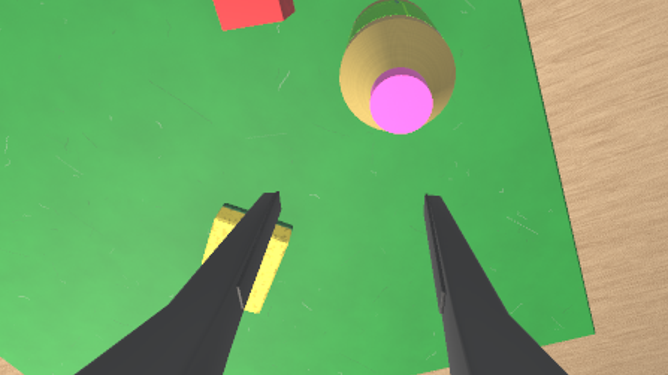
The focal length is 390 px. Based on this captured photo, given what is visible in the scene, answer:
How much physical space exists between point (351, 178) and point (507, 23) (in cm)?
18.6

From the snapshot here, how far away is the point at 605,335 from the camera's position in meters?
1.813

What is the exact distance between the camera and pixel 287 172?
37.1cm

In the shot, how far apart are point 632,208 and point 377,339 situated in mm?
1442

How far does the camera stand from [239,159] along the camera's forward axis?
368 millimetres

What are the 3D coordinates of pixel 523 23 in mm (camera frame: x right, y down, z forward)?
(144, -125, 277)

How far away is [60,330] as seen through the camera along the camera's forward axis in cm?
53.1

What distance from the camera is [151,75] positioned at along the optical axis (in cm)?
33.2

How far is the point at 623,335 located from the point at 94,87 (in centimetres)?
228.4

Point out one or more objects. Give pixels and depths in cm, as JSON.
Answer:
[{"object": "bottle", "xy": [396, 59], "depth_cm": 19.0}]

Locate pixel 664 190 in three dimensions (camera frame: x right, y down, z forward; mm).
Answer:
(1232, 10, 1369)

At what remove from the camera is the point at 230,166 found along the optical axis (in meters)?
0.374

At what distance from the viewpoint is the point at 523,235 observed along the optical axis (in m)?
0.385

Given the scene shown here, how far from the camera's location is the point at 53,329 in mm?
531
